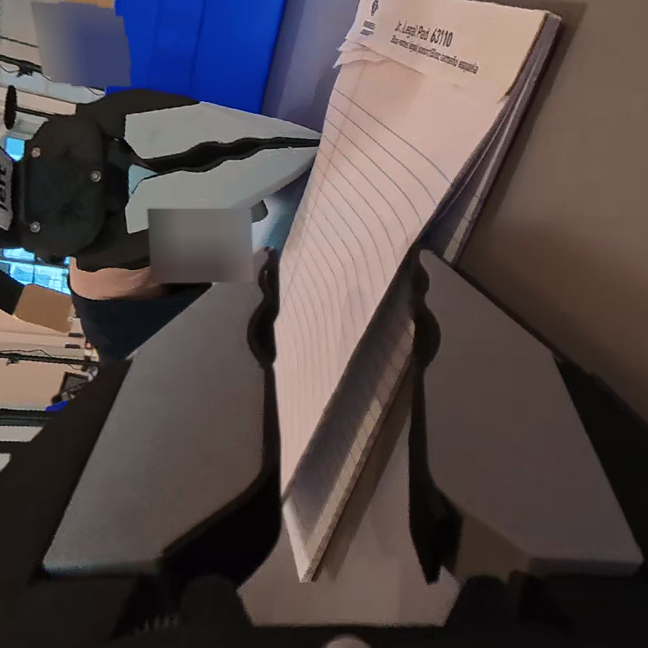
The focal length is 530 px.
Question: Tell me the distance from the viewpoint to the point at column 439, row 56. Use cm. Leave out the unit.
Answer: 15.8

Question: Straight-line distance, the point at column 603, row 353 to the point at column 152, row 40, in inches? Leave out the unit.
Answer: 13.0

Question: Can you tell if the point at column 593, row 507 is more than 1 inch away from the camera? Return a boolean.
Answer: True

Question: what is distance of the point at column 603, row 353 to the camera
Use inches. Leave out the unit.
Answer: 3.9

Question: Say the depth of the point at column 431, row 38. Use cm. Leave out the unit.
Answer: 16.3

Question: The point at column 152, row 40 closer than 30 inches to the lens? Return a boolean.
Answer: True

